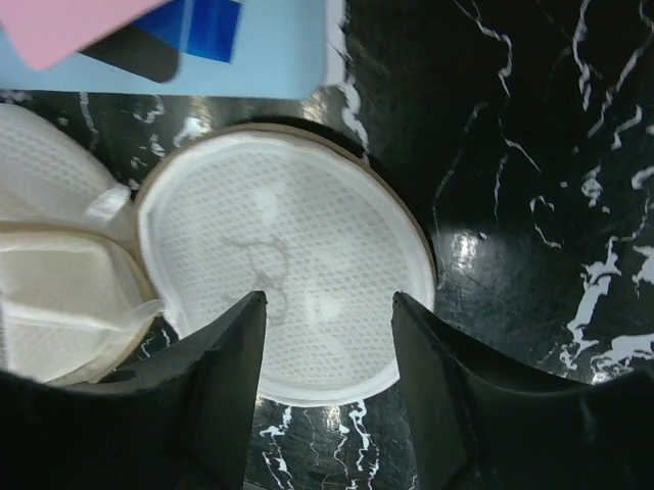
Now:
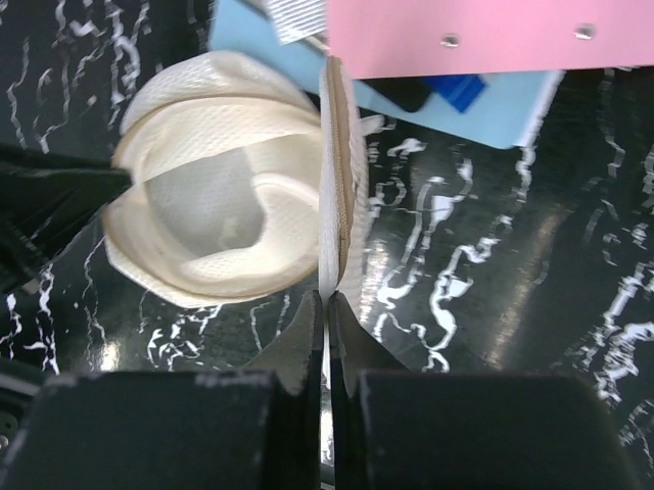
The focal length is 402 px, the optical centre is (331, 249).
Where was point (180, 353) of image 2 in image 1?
hidden
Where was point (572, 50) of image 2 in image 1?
out of view
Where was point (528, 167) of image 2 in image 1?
[357, 117]
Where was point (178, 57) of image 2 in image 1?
out of view
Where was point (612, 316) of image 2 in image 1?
[581, 327]
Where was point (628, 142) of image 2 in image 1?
[520, 19]
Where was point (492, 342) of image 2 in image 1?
hidden
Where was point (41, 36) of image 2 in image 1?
out of view
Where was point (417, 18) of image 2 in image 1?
out of view
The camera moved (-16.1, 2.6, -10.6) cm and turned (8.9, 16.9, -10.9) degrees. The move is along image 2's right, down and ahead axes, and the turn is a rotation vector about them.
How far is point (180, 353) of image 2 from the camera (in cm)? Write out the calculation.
Match in image 1: hidden, so can't triangulate
Depth ≈ 34.9 cm
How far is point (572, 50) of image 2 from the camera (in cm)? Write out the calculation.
Match in image 1: out of view, so can't triangulate
Depth ≈ 22.1 cm
